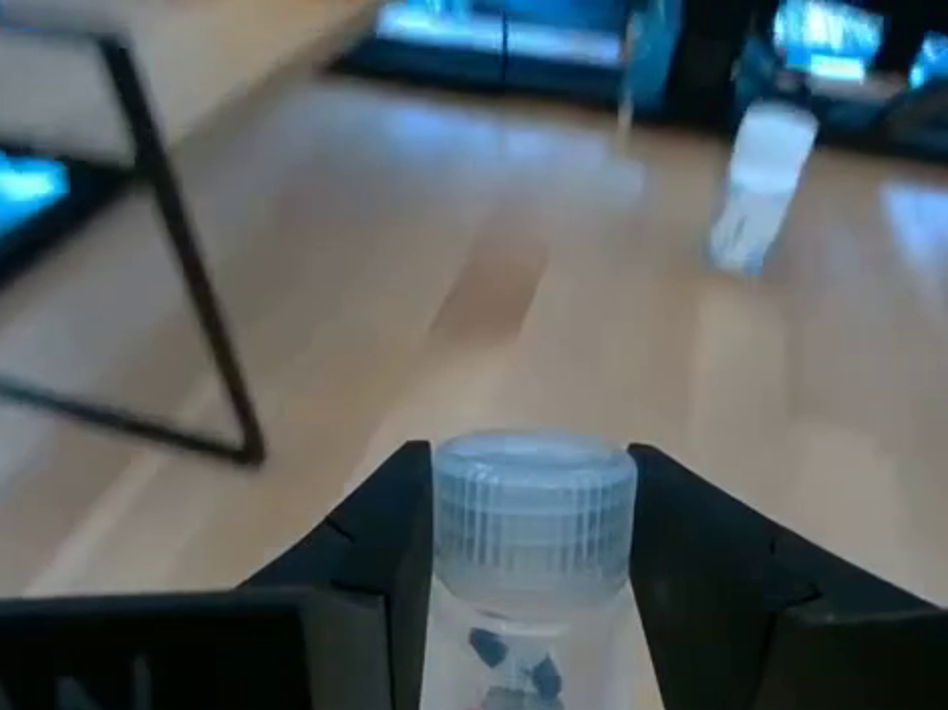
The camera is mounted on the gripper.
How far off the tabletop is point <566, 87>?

Measured up from the tabletop, point <566, 87> is at 1.7 centimetres.

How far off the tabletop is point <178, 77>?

Measured up from the tabletop, point <178, 77> is at 14.5 centimetres.

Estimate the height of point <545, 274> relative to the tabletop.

Point <545, 274> is 0.0 centimetres above the tabletop.

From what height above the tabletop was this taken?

The lens's height over the tabletop is 23.8 centimetres.

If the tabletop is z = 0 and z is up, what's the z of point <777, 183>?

Relative to the tabletop, the height of point <777, 183> is 6.1 centimetres.

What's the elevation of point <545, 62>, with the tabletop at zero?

Point <545, 62> is 2.1 centimetres above the tabletop.

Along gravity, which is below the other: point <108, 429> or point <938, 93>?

Of point <108, 429> and point <938, 93>, point <108, 429> is lower.

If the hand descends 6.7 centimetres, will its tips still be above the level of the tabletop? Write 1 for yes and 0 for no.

1

